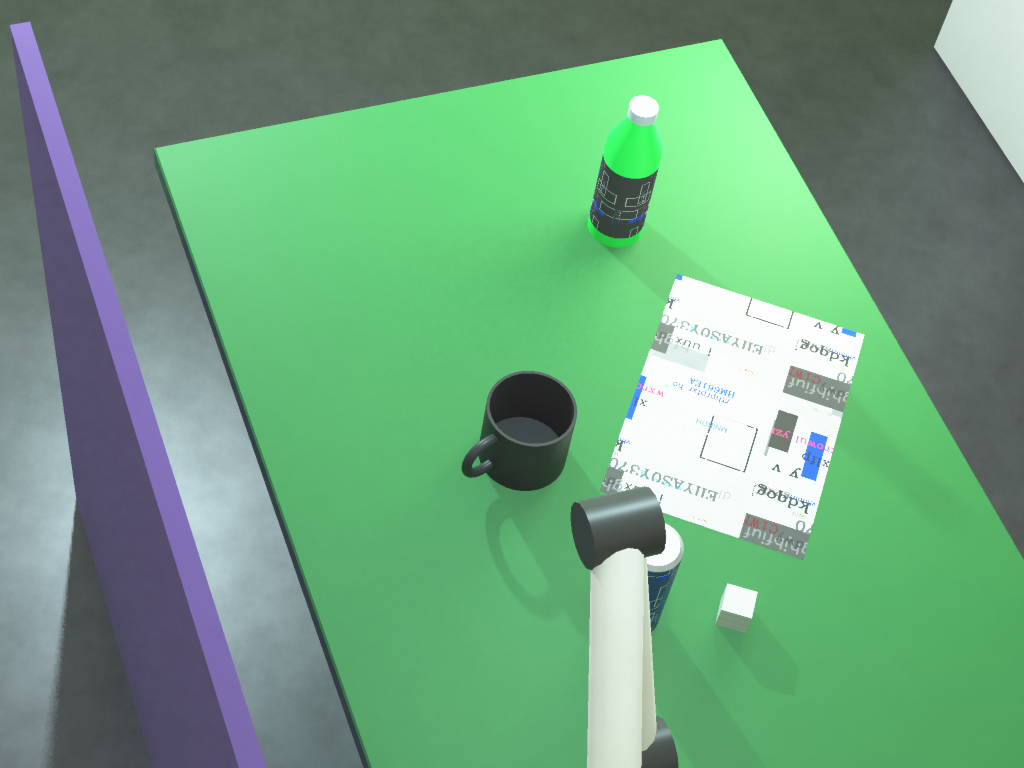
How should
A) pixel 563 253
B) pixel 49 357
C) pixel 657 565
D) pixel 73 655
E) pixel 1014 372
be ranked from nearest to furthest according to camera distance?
pixel 657 565 → pixel 563 253 → pixel 73 655 → pixel 49 357 → pixel 1014 372

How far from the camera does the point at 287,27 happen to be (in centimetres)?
314.9

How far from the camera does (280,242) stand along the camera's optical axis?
2.02m

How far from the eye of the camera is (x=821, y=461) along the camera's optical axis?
6.336 ft

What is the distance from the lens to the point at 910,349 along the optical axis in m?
2.90

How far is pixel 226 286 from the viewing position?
1974 mm

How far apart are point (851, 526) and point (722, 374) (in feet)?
0.70

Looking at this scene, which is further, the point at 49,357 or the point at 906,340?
the point at 906,340

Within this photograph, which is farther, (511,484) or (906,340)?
(906,340)

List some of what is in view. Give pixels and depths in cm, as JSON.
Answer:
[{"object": "block", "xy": [736, 608], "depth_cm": 178.7}]

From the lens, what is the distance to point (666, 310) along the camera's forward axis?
202.1cm

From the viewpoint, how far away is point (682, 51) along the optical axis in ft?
7.38

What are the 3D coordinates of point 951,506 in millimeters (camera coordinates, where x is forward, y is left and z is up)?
(1918, -443, -124)

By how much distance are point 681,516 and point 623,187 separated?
357mm

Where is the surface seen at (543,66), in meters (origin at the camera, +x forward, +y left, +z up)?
(3.163, -0.052, 0.528)

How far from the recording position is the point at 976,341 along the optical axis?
292.8cm

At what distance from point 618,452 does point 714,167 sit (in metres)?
0.41

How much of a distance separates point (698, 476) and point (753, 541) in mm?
88
